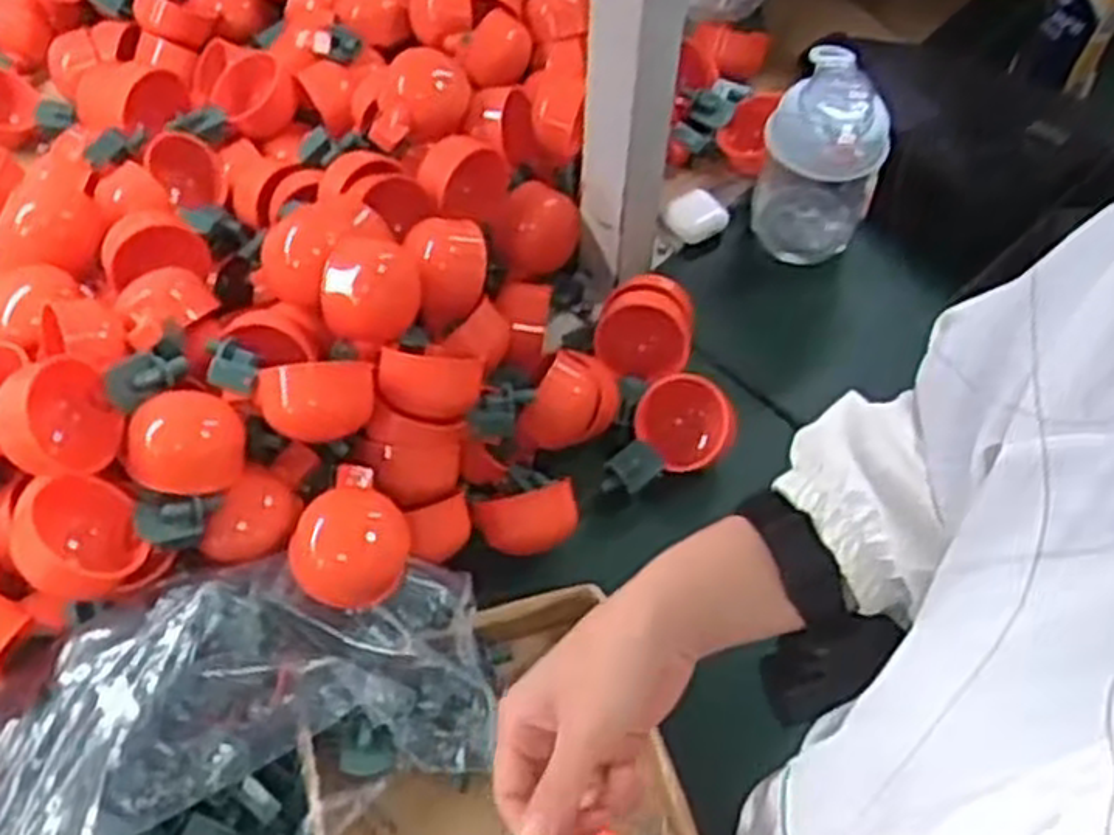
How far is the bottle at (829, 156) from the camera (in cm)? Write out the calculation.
Edge pixels: (855, 54), (779, 261)
True span ≈ 16.1 cm
Span in the image = √((855 - 779)² + (261 - 54)²) = 221 px
Focal length ≈ 1110 px
Distance = focal length × true span / span in the image = 1110 × 16.1 / 221 = 80.9 cm
